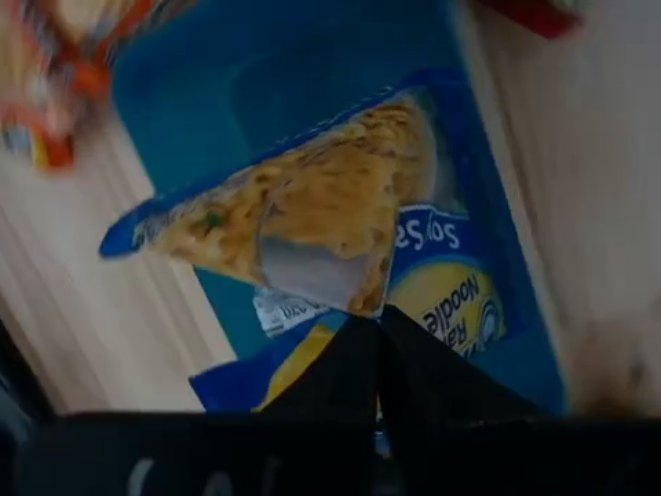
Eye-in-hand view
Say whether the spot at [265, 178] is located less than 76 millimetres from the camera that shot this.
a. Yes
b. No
b
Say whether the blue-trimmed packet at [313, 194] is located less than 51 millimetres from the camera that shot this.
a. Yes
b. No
b
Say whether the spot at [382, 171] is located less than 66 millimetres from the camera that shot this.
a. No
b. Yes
a
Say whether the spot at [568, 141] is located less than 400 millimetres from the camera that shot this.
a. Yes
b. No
a
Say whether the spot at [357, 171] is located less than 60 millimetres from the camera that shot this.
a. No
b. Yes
a
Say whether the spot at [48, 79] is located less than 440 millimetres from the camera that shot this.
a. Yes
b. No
a
